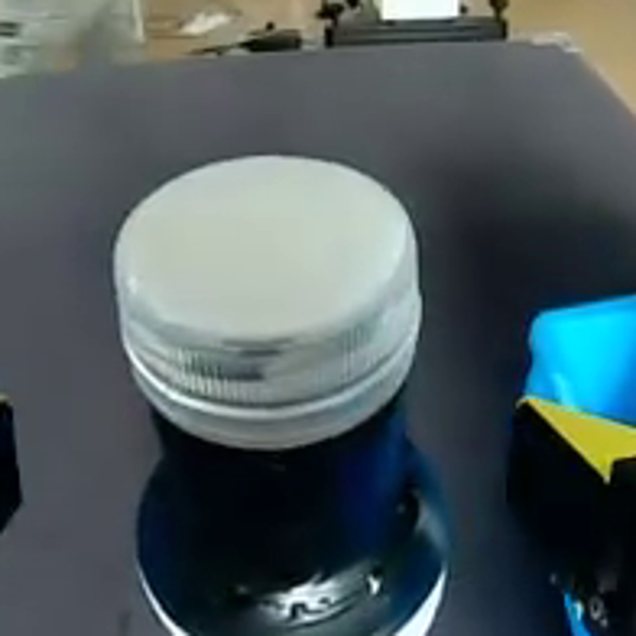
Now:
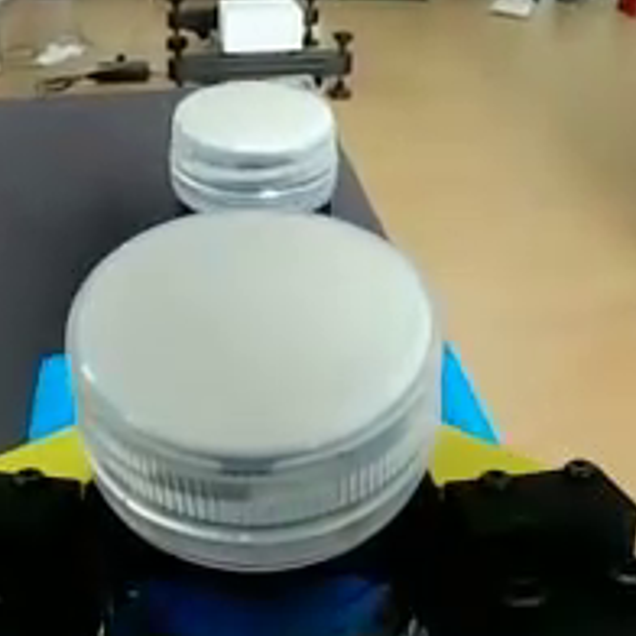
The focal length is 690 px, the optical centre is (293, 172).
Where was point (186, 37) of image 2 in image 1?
[338, 5]
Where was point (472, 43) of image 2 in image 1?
[612, 11]
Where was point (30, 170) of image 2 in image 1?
[322, 126]
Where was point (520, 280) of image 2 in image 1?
out of view
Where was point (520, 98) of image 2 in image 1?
out of view
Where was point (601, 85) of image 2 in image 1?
out of view
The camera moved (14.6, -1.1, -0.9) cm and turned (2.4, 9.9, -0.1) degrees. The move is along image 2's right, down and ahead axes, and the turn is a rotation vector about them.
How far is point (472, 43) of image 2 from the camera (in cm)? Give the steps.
Same point in image 1: (612, 11)
Lens distortion: too large to triangulate
Depth ≈ 316.6 cm
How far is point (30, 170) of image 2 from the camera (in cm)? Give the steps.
Same point in image 1: (322, 126)
Lens distortion: too large to triangulate
Depth ≈ 53.6 cm
